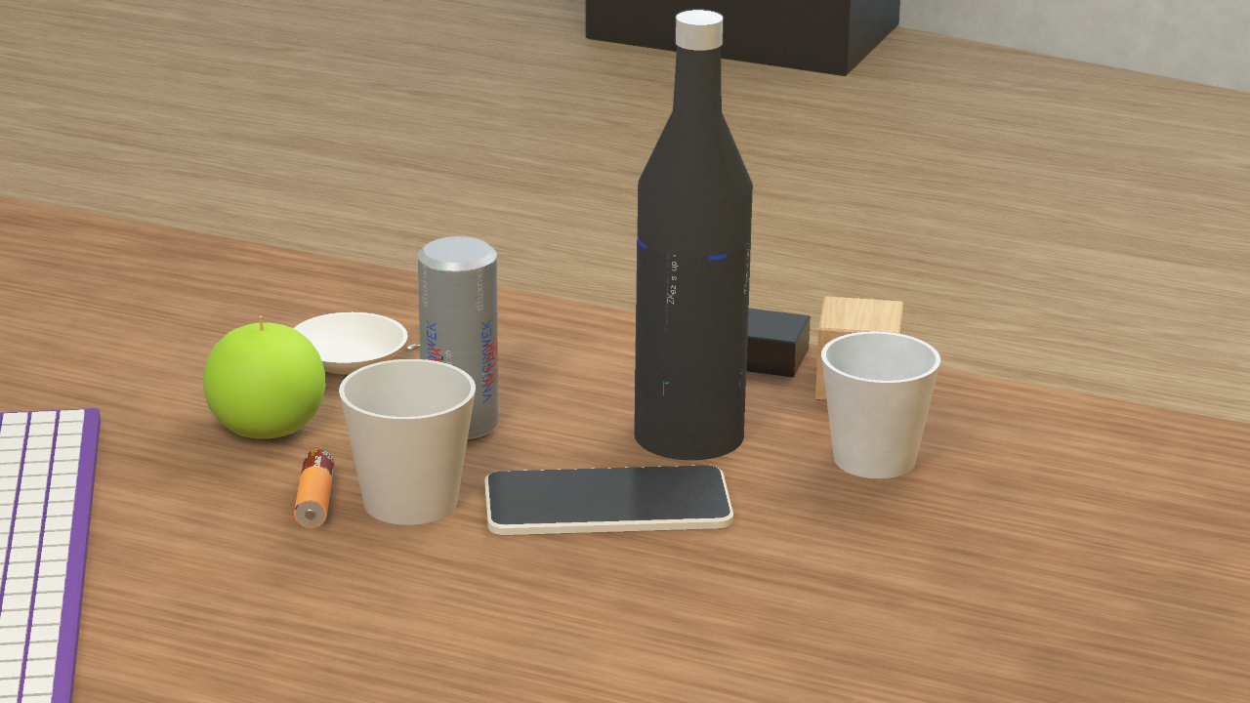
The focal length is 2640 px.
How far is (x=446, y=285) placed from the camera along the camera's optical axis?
1757mm

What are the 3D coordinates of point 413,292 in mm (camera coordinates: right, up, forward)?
(-163, 46, 2037)

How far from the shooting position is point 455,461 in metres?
1.698

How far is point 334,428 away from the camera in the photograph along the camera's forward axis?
1.828m

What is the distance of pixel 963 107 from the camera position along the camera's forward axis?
4.524 metres

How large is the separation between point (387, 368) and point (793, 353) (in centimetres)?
32.4

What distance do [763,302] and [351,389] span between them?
2107mm

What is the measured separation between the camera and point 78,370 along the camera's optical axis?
1906 mm

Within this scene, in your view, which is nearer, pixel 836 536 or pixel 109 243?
pixel 836 536

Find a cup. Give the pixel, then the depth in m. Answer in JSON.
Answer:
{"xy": [408, 449], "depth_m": 1.672}

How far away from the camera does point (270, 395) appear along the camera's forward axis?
5.803 ft

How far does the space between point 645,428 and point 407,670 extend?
12.47 inches

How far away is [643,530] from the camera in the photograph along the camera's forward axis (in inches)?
66.91

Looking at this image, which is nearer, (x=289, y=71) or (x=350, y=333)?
(x=350, y=333)

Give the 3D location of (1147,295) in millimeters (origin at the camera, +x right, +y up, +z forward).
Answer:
(756, 81, 3821)

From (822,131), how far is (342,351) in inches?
101.05

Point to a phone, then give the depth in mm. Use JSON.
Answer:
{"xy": [607, 500], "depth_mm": 1722}

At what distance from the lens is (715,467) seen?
1765 mm

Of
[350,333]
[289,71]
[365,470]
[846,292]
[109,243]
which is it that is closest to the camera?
[365,470]
